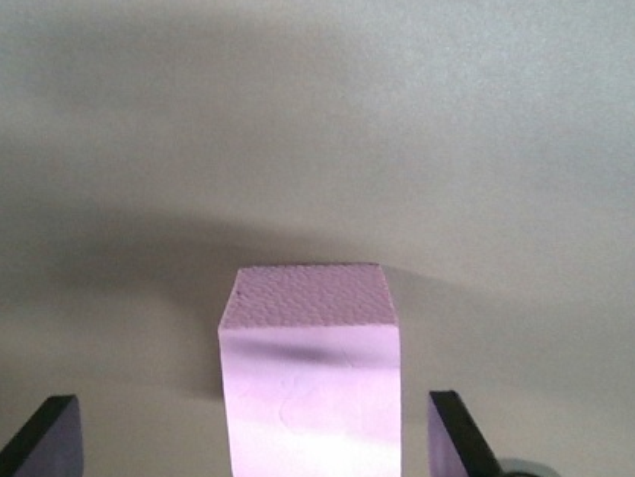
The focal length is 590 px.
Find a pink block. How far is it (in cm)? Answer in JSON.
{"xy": [309, 334], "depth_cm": 19.3}
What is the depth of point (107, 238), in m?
0.25
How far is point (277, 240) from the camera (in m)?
0.25
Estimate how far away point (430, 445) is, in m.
0.15
